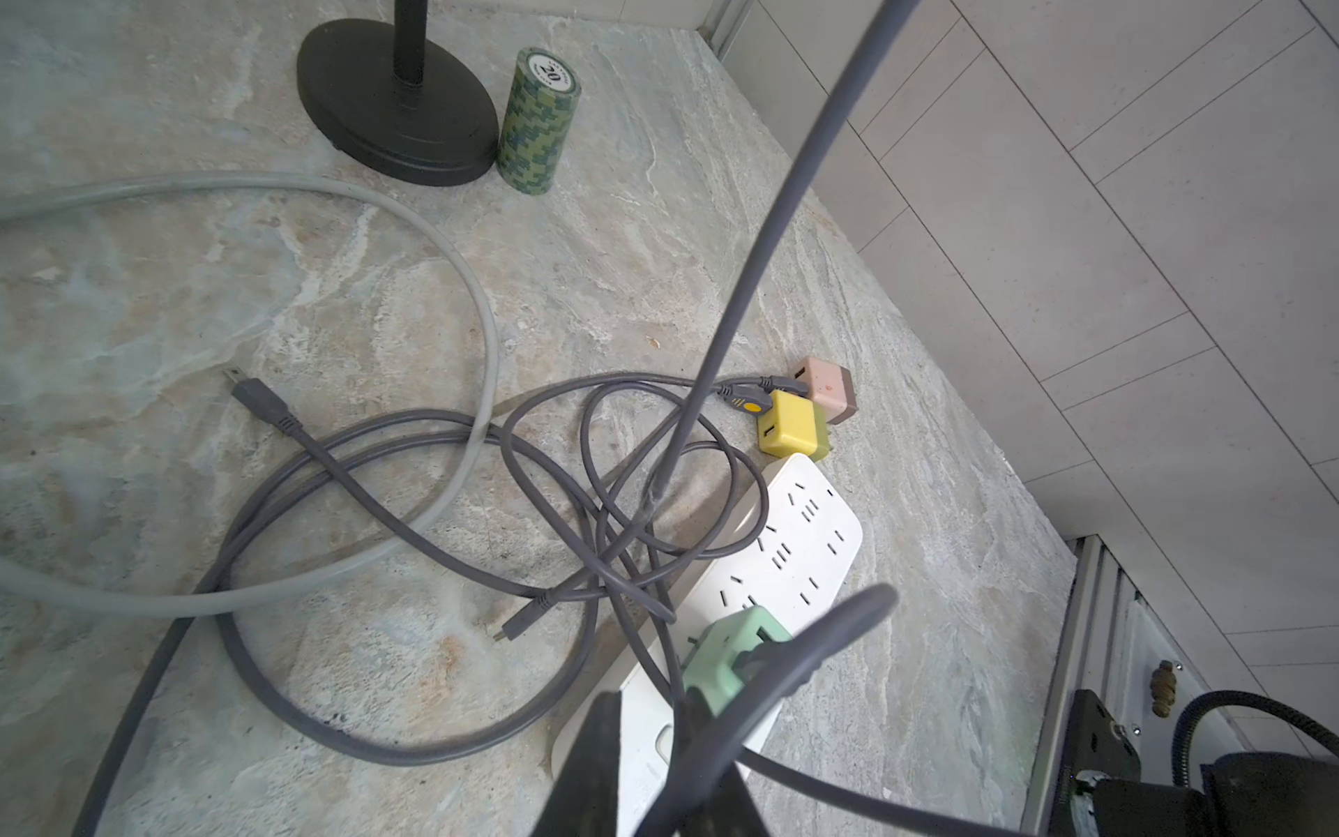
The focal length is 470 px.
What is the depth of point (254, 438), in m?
0.195
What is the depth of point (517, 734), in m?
0.197
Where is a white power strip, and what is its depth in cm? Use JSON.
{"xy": [788, 573], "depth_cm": 26.4}
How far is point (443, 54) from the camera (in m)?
0.310
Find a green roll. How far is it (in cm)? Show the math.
Pixel: (546, 88)
Edges: (505, 115), (568, 128)
Size in the image = √((568 − 505)² + (128 − 115)²) = 64 px
Physical size ≈ 3.9 cm
Distance from the camera = focal length × physical size / size in the image = 470 × 3.9 / 64 = 28.6 cm
